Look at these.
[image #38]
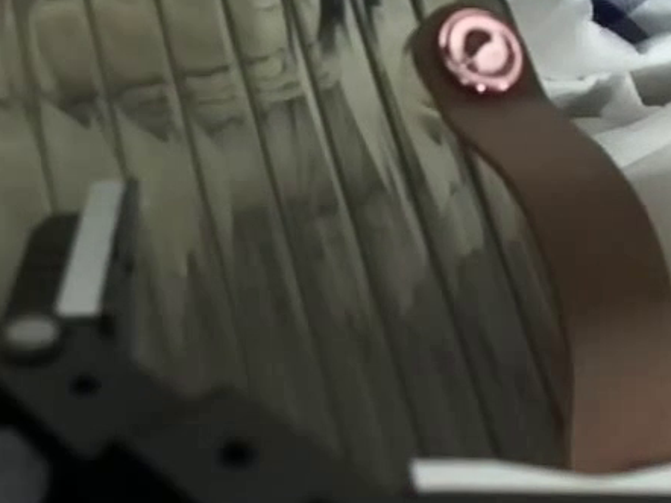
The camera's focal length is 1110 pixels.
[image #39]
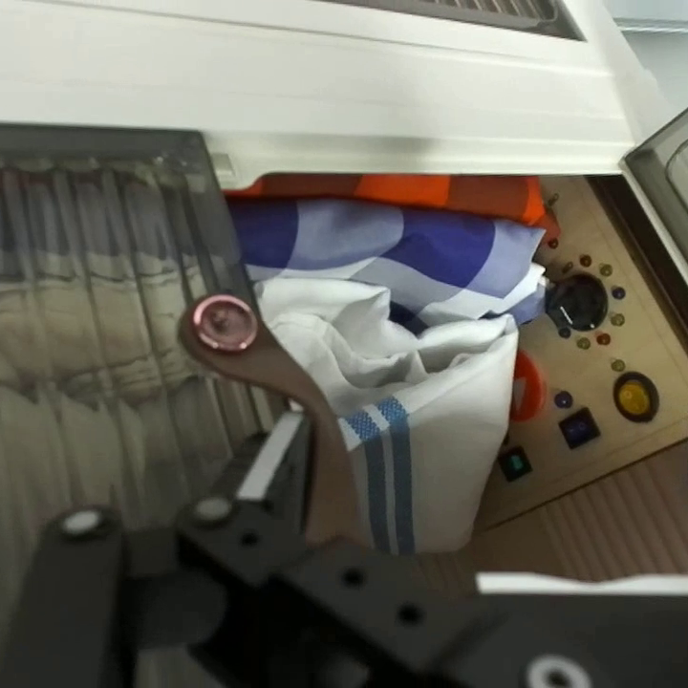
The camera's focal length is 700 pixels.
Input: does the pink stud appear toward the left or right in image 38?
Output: Right.
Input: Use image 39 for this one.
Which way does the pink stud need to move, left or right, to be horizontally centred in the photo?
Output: Right.
